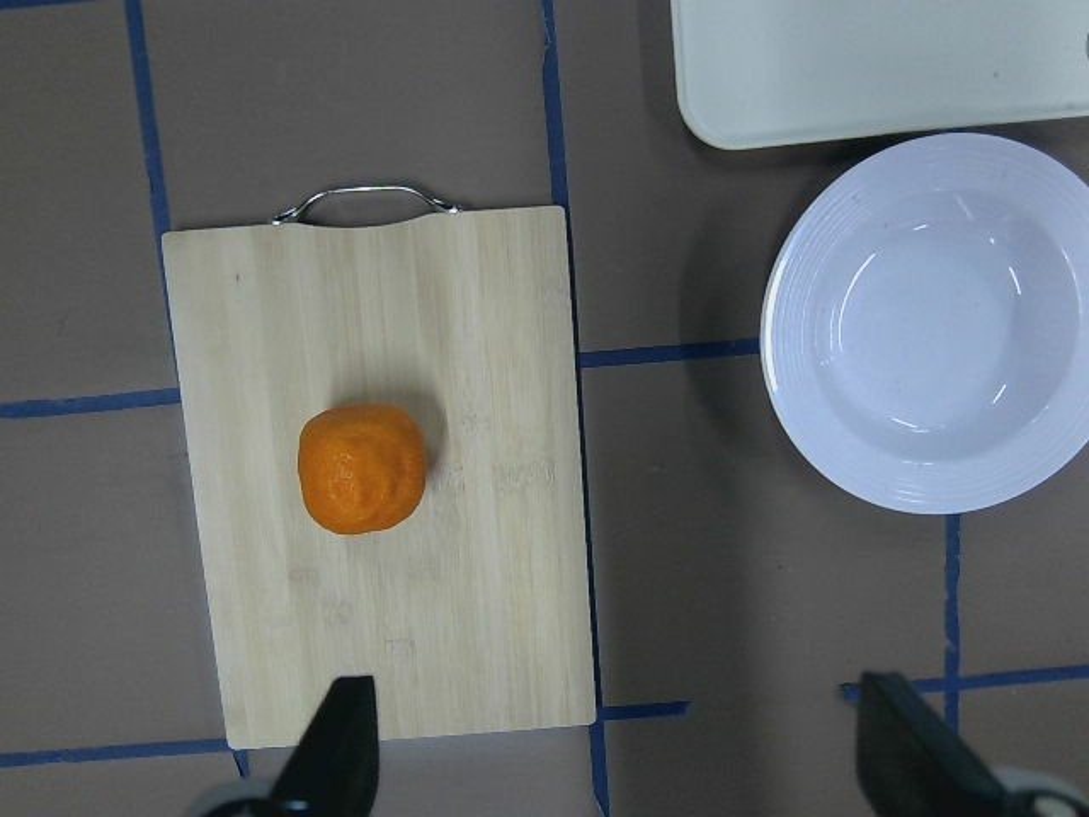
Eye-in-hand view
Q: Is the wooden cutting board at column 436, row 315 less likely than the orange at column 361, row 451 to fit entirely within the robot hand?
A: yes
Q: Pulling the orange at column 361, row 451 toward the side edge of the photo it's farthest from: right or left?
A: right
